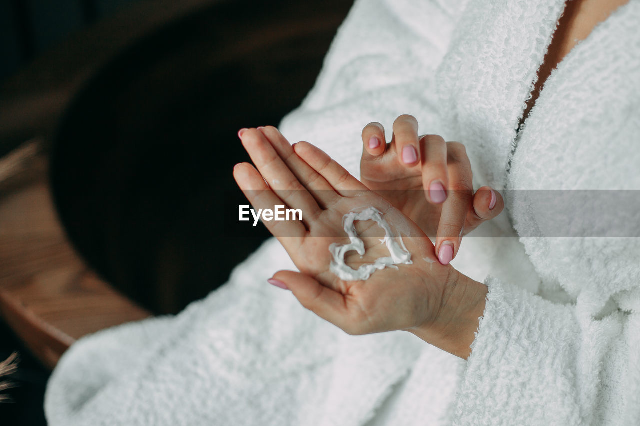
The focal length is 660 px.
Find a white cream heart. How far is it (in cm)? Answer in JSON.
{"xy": [360, 247], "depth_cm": 42.8}
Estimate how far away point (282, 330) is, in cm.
53.2
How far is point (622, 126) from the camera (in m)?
0.384
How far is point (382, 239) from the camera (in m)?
0.432
